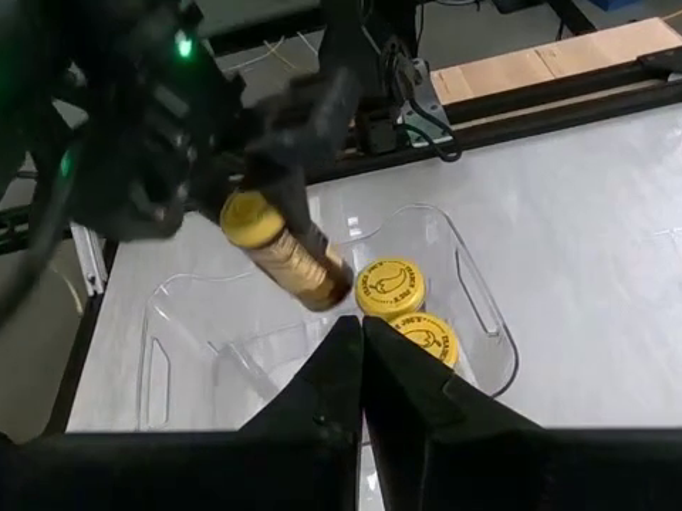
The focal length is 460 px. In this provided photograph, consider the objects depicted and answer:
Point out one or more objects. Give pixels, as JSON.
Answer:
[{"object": "little tilted", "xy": [283, 254]}]

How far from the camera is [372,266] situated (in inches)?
13.46

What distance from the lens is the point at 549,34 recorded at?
214.0cm

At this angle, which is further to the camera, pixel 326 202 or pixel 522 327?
pixel 326 202

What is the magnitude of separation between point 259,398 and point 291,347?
55mm

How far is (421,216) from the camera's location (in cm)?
50.8

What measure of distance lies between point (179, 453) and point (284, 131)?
0.607 ft

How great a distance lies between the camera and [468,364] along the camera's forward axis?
0.396 meters

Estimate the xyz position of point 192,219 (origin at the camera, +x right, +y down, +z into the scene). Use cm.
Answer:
(-18.9, -4.6, 58.0)

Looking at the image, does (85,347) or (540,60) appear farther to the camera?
(540,60)

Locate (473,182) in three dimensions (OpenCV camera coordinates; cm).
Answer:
(14.8, -8.2, 52.4)

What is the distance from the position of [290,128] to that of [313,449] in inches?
7.28

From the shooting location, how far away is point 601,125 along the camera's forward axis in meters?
0.539

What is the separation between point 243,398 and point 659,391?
334mm

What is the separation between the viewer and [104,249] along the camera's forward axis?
0.579m

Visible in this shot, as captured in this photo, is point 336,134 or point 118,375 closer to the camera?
point 336,134

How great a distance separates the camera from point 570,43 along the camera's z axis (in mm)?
647

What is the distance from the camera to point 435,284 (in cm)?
45.0
